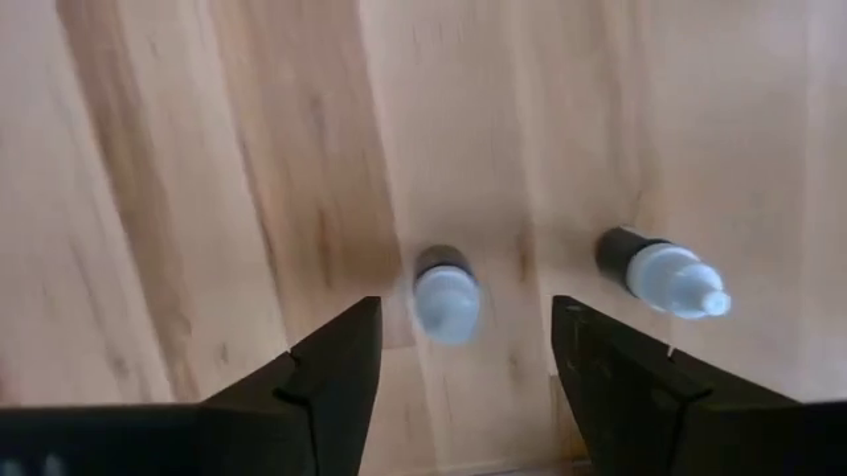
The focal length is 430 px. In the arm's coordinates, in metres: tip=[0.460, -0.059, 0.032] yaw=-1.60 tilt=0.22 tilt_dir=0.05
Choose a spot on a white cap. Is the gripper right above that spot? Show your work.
White cap: at (446, 300)
Going straight down, the gripper lands at: (471, 312)
Gap right in the image ≈ -0.006 m
Gap up in the image ≈ 0.004 m
Image right, in the arm's axes = (cos(yaw), sin(yaw)) = (cos(-1.60), sin(-1.60)) = (-0.029, -1.000)
Image up, in the arm's axes = (-sin(yaw), cos(yaw)) = (1.000, -0.029)
Move = gap right × image right + gap up × image up = -0.006 × (-0.029, -1.000) + 0.004 × (1.000, -0.029) = (0.004, 0.006) m
Target = tip + move = (0.460, -0.059) + (0.004, 0.006) = (0.464, -0.053) m
Length of the move = √(0.004² + 0.006²) = 0.007 m
Lined up (within 0.02 m)? 0.007 < 0.02, so yes
